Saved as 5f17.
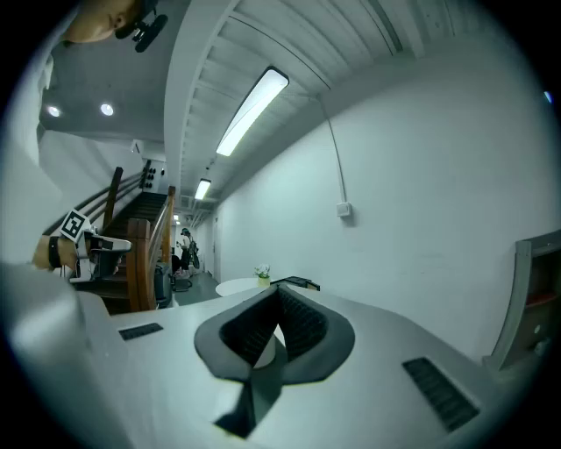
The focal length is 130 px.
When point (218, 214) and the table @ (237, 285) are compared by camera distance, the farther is point (218, 214).
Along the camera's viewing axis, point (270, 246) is 146 cm out.
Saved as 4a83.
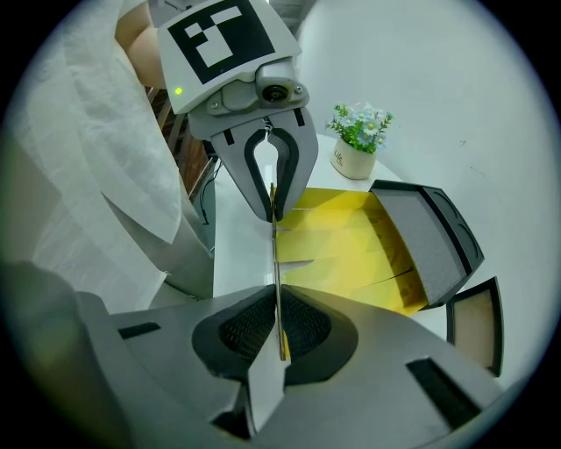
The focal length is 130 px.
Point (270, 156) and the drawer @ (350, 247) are 33 cm apart.
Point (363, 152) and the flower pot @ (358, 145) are 2 cm apart.
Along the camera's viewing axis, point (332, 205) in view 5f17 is 92 cm out.
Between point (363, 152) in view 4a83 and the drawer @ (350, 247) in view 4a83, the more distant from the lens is point (363, 152) in view 4a83.
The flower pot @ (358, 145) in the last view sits 24 cm from the camera.
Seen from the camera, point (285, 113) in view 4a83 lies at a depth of 10 cm.
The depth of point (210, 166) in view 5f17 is 220 cm.
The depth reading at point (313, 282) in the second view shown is 16 cm.
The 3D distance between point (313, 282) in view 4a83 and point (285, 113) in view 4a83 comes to 19 cm.
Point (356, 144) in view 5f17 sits 77 cm from the camera.
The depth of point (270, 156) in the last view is 37 cm.
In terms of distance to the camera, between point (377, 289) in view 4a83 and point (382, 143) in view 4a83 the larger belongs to point (382, 143) in view 4a83.
